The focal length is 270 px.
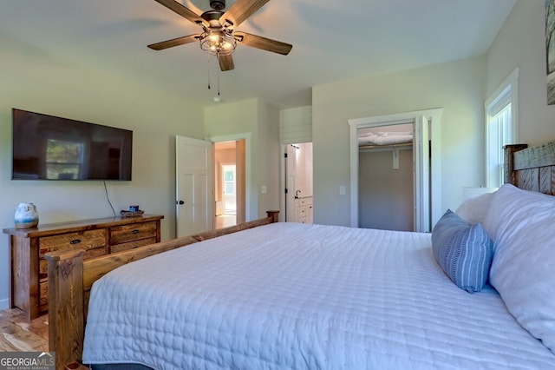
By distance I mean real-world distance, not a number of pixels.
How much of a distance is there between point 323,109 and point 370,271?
301 cm

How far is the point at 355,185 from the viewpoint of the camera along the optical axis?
3568 millimetres

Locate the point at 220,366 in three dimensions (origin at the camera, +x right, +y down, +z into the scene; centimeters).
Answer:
(-18, 59, 86)

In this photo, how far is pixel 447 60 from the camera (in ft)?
9.96

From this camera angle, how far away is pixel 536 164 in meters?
1.56

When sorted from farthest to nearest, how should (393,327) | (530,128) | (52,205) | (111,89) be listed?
(111,89), (52,205), (530,128), (393,327)

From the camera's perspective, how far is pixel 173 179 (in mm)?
4266

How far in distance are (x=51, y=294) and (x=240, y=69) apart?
9.48ft

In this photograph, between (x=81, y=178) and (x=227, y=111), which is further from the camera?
(x=227, y=111)

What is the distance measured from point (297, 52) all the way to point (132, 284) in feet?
8.66

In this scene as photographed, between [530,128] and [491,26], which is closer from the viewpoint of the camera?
[530,128]

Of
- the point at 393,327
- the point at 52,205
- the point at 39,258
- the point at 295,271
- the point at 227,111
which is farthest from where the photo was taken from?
the point at 227,111

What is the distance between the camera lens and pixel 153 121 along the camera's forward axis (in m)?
3.96

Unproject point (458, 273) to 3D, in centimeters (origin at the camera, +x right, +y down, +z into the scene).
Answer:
(67, 33, 99)

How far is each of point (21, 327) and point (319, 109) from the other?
3.90 meters

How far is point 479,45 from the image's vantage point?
2709 mm

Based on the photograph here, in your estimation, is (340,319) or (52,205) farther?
(52,205)

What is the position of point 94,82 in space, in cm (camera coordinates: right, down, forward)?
(-224, -126, 325)

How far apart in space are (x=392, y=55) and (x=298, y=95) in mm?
1572

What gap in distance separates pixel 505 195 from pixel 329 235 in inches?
42.1

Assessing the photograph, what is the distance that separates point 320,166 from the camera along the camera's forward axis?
3.81m

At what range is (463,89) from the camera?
3.02 m

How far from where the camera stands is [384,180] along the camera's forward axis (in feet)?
15.5
